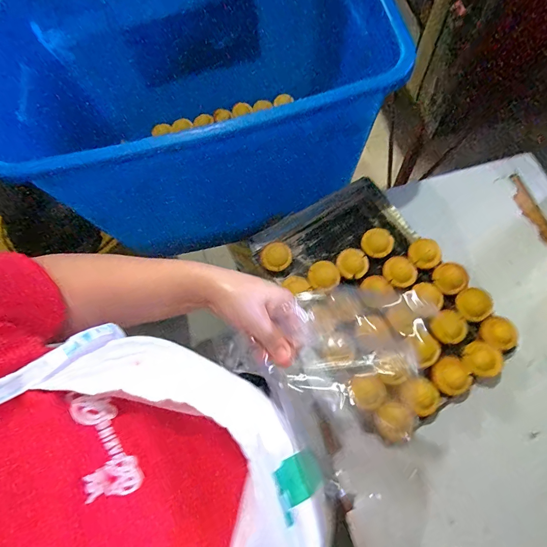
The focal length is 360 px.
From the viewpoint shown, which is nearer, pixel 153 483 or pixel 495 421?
pixel 153 483

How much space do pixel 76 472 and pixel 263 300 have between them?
8.96 inches

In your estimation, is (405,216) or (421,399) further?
(405,216)

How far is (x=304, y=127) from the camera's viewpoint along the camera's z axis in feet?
2.040

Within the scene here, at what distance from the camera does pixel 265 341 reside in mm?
384

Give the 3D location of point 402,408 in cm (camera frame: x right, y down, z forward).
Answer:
(22.6, 23.6, 62.4)

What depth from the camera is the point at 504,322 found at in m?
0.659

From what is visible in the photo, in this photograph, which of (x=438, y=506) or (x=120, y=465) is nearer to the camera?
(x=120, y=465)

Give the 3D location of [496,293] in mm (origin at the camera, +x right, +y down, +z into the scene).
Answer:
(450, 40, 720)

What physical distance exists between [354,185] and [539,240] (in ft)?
1.320

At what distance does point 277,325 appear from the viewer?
0.385 metres

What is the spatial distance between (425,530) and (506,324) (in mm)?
383

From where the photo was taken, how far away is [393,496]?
0.614m

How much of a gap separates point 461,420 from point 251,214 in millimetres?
560

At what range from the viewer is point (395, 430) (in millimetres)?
624

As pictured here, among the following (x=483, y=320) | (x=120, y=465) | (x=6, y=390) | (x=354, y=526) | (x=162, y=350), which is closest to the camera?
(x=6, y=390)

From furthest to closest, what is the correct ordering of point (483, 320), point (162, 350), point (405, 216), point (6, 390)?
point (405, 216) → point (483, 320) → point (162, 350) → point (6, 390)

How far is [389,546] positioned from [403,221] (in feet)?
2.003

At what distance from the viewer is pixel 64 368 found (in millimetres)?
232

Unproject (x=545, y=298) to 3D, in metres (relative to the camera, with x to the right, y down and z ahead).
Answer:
(0.541, 0.049, 0.709)

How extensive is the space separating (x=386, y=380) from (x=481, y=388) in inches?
7.30

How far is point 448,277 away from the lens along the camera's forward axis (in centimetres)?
70.4

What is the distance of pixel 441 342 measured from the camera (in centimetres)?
66.4
